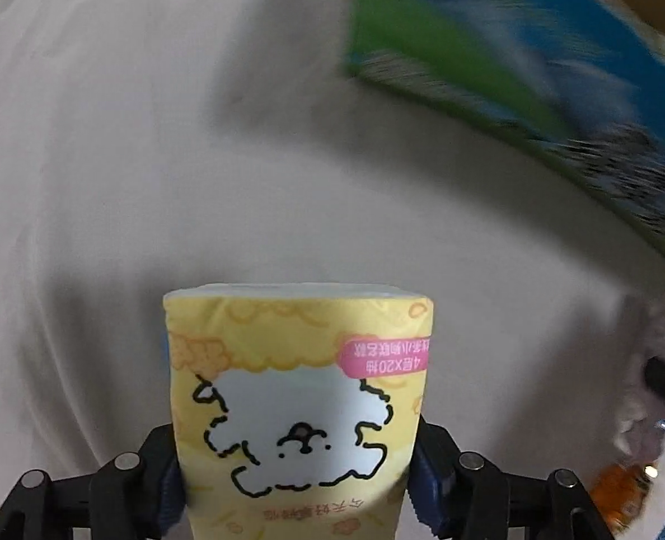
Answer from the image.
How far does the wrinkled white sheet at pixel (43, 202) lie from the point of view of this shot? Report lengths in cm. It's about 12.2 cm away.
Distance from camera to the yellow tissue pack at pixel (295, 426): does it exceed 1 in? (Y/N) Y
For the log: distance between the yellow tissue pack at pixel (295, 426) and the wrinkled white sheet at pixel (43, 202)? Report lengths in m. Around 0.160 m.
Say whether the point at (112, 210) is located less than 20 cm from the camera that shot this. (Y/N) Y
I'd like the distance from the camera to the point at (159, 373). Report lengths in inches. It's about 5.0 in away.
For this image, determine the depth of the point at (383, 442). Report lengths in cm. Roughly 7.4 cm.
